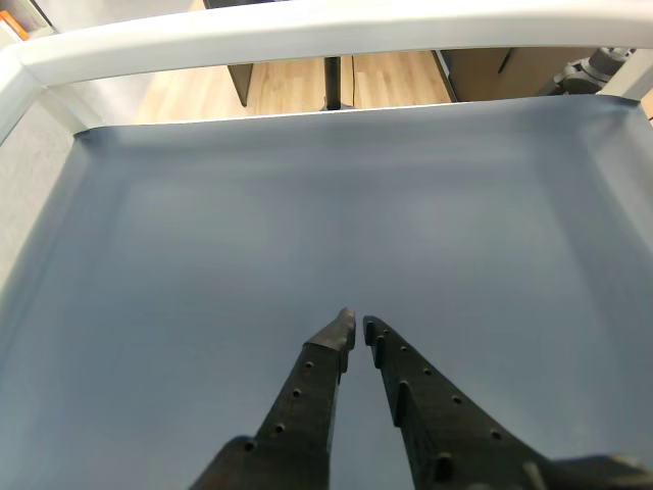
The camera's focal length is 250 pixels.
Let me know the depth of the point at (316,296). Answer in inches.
It's roughly 7.6 in from the lens.
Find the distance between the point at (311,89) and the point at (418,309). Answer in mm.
Somewhere around 1542 mm.
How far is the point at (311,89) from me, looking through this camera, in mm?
That's 1414 mm.
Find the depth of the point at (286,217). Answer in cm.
The depth is 22.4 cm.
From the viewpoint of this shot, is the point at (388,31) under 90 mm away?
nope
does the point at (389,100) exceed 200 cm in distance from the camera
nope
